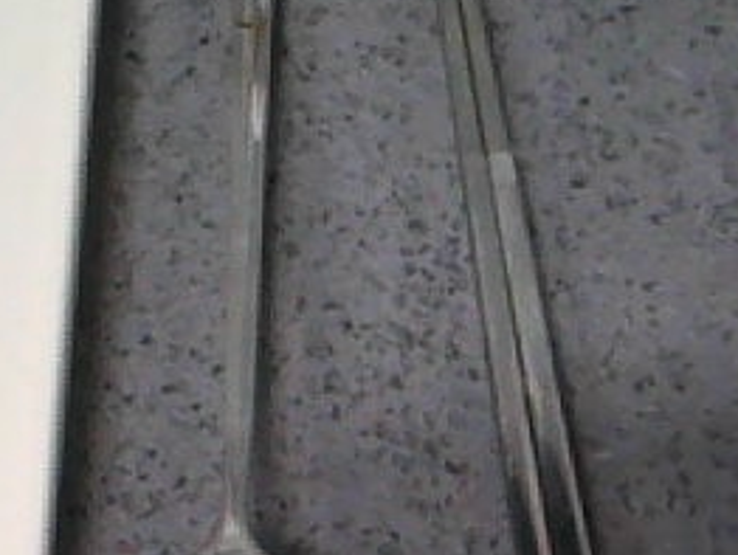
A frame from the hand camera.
Pixel column 345, row 100 has a depth from the camera of eleven inches.
Pixel column 499, row 347 appears at a camera distance of ten inches.
From the lens, pixel column 94, row 249 is about eleven inches away.
The distance between the lens and pixel column 677, row 435 is ten inches.
From the lens, pixel column 491, row 139 is about eleven inches away.
The depth of pixel column 32, row 522 is ten inches.
The distance of pixel column 32, row 522 from pixel column 330, row 223 is about three inches.
Seen from the camera, pixel column 330, row 223 lies at a depth of eleven inches.
